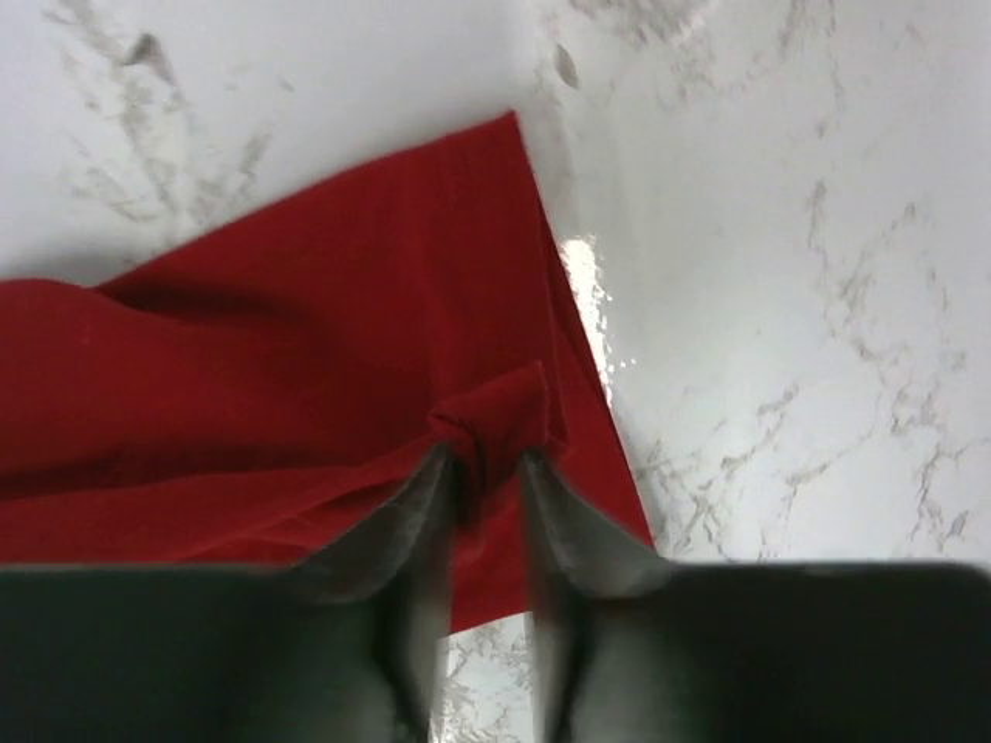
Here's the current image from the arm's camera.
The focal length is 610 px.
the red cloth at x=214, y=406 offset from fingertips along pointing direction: 4.8 cm
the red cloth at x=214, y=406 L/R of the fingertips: left
